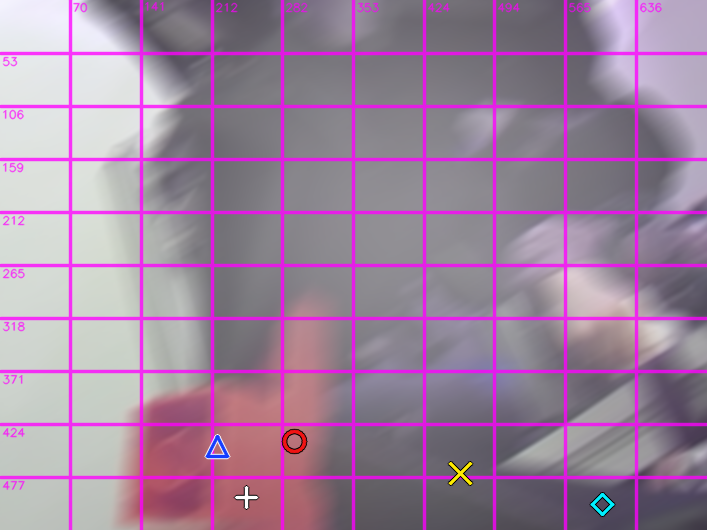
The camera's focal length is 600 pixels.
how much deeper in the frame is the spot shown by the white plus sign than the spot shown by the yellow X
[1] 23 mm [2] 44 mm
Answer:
2
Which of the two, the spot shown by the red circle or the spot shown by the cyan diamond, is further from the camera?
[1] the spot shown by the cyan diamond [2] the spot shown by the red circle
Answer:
2
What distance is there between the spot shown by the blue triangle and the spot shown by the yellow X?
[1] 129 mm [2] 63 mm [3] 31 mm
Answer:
2
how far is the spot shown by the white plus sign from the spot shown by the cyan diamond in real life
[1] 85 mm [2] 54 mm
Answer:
1
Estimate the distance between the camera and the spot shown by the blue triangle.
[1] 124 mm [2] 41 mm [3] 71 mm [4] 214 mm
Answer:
1
